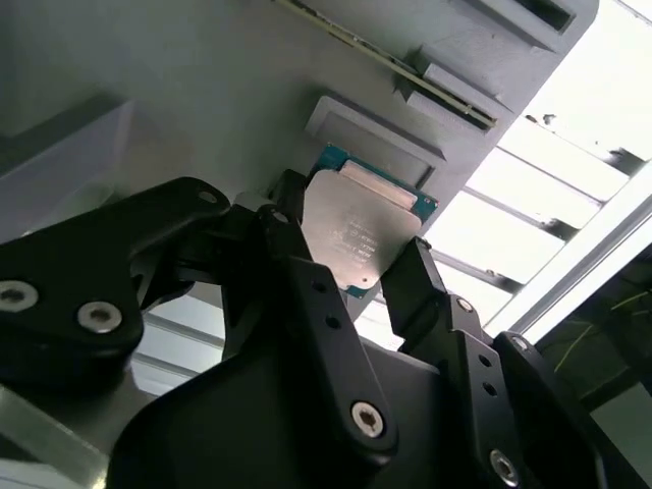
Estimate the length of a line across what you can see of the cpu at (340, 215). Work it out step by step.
True size ~ 4.1 cm
Edges: (305, 194), (400, 251)
Size in pixels = sqrt((400 - 305)**2 + (251 - 194)**2) = 111 px
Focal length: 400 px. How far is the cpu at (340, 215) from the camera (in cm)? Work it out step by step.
Depth = focal length * true size / size in pixels = 400 * 4.1 / 111 = 14.8 cm
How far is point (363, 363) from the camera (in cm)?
7.2
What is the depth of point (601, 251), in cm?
20.5
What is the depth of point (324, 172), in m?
0.13
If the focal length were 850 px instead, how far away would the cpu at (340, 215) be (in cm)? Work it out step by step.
Depth = focal length * true size / size in pixels = 850 * 4.1 / 111 = 31.4 cm
